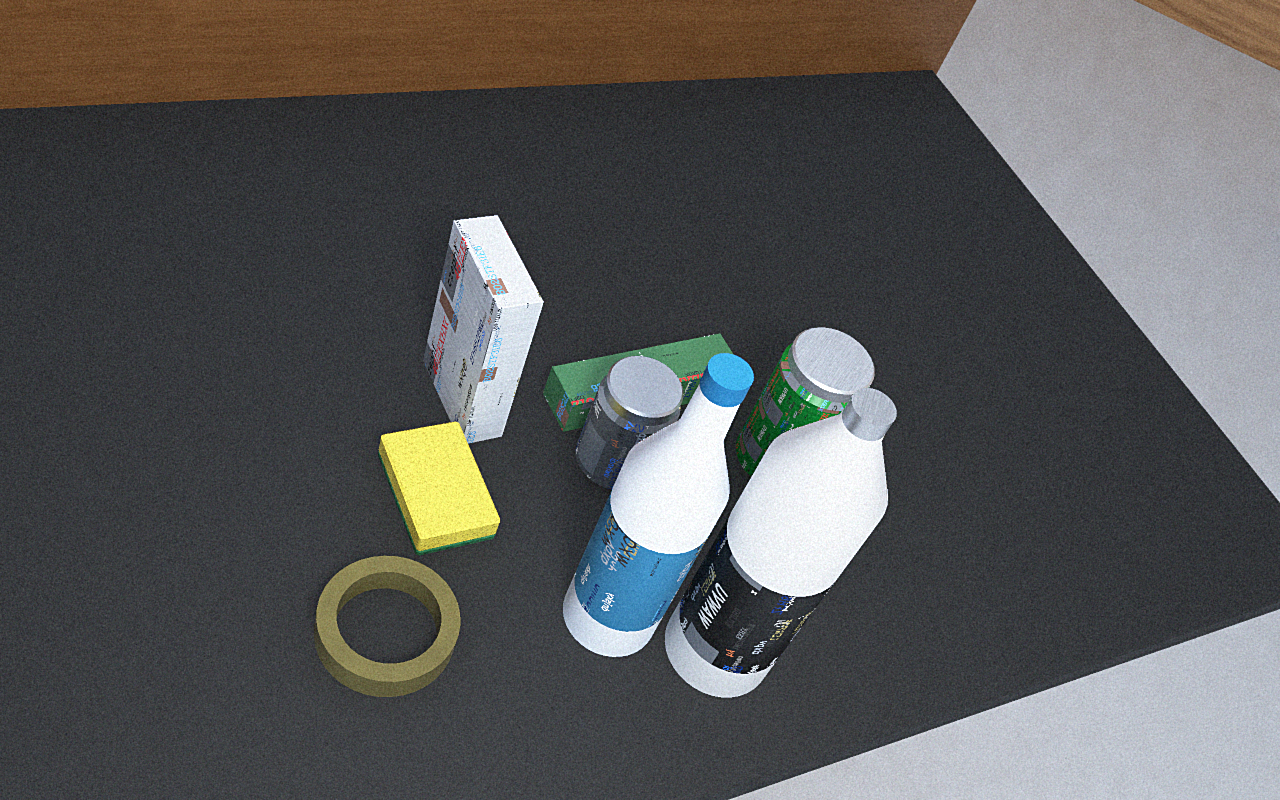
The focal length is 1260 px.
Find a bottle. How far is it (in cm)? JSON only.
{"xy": [782, 547], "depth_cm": 83.2}
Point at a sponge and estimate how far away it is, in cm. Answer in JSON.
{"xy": [437, 488], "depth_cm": 99.9}
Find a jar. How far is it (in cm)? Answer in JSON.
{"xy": [805, 389], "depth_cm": 103.7}
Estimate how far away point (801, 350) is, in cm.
104.3
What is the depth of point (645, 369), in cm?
103.3
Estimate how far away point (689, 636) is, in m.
0.953
